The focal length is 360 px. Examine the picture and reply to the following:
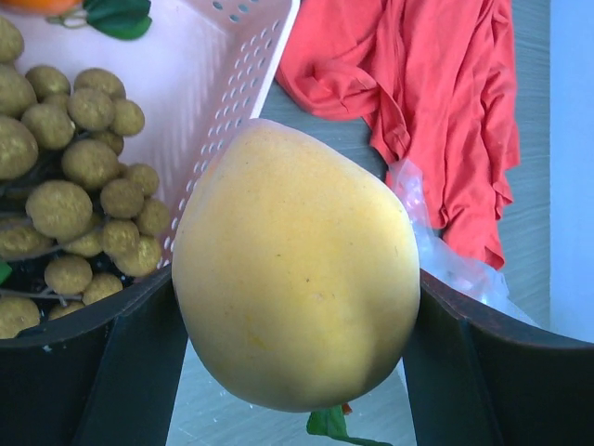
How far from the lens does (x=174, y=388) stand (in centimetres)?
12.2

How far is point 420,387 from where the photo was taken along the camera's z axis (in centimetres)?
11.0

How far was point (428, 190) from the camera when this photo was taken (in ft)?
1.41

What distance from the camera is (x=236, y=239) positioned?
0.09 meters

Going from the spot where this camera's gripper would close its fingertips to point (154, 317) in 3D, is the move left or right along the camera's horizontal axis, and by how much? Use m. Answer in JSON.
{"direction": "left", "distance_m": 0.038}

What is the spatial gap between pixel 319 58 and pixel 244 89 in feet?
0.40

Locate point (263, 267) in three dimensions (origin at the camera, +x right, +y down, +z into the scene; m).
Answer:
(-0.008, 0.010, 0.085)

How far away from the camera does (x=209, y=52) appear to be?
0.948 feet

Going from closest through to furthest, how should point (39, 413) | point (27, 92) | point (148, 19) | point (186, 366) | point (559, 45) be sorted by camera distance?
1. point (39, 413)
2. point (27, 92)
3. point (148, 19)
4. point (186, 366)
5. point (559, 45)

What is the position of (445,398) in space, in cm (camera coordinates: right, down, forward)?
(3.8, 4.4, 9.1)

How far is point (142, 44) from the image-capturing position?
262 mm

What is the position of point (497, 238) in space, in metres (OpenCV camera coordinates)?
(0.287, 0.020, 0.519)

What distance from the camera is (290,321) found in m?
0.09

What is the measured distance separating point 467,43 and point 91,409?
18.44 inches

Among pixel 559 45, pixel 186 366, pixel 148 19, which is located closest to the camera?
pixel 148 19

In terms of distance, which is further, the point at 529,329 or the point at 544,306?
the point at 544,306

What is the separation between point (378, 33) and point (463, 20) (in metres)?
0.10

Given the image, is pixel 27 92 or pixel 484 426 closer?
pixel 484 426

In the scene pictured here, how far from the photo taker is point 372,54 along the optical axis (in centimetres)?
36.9

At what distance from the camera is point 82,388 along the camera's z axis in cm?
6.9

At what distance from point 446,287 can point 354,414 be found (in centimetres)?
35.1

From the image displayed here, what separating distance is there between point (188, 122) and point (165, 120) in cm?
1.7

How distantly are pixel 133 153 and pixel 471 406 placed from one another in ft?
0.85

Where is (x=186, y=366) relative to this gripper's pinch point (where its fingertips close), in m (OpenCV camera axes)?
(-0.089, 0.099, 0.147)

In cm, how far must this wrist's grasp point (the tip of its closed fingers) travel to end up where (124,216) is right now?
10.7

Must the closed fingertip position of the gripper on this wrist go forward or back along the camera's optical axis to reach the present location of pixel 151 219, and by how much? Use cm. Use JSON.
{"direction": "forward", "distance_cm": 6.6}

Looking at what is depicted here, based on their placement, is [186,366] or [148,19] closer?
[148,19]
